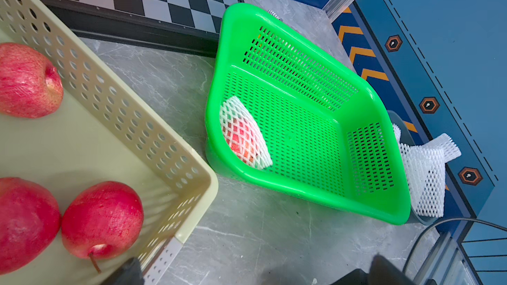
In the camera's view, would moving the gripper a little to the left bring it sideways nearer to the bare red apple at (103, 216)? yes
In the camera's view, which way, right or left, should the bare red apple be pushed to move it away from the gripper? left
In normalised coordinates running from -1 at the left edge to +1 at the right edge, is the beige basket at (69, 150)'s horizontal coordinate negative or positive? negative
